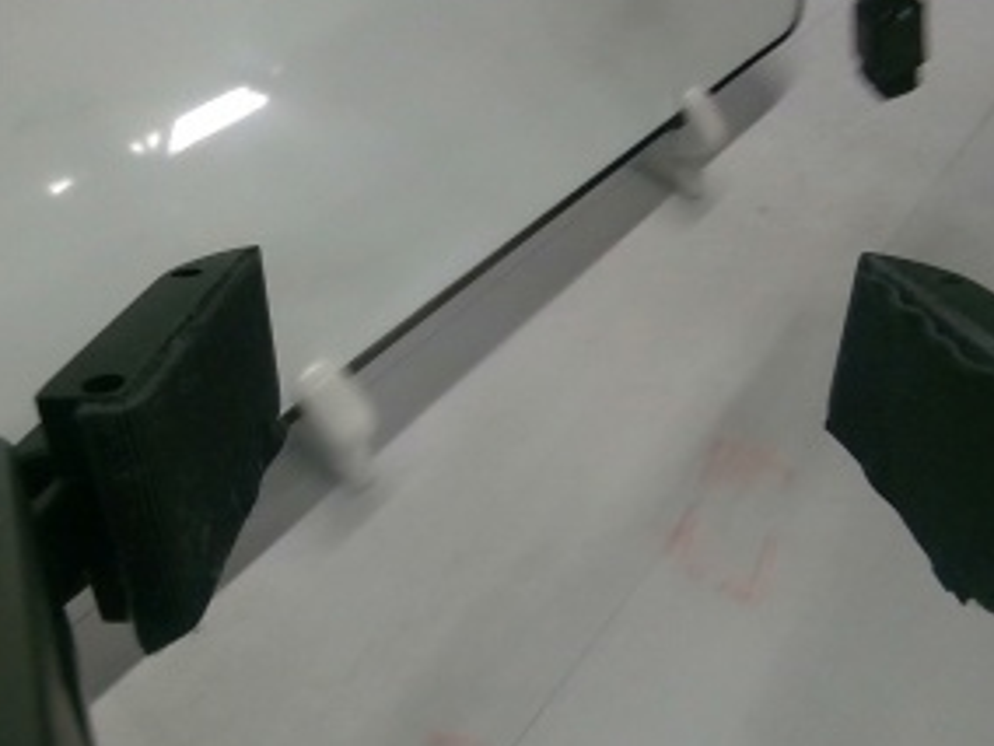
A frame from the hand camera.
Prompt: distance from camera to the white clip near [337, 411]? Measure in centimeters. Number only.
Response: 17.6

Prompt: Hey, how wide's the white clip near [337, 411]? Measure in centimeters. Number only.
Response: 1.7

